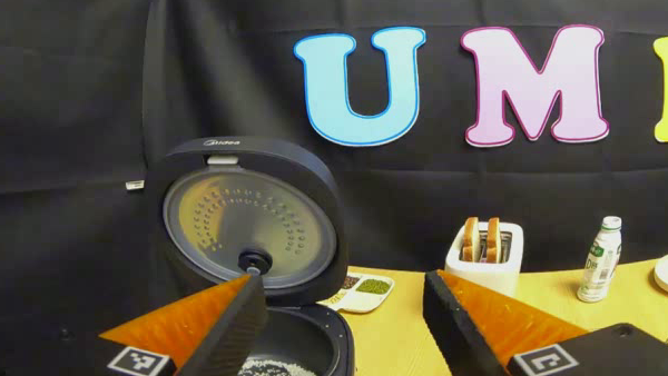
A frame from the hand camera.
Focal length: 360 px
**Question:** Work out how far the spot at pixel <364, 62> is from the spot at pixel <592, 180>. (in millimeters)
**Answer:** 657 millimeters

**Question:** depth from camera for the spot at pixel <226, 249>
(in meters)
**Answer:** 0.452 meters

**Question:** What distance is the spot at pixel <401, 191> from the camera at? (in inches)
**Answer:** 34.4 inches

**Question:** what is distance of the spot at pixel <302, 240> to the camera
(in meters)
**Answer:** 0.423 meters

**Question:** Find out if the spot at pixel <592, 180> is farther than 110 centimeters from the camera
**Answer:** nope

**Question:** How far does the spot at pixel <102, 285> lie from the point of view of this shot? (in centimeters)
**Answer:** 85.7 centimeters

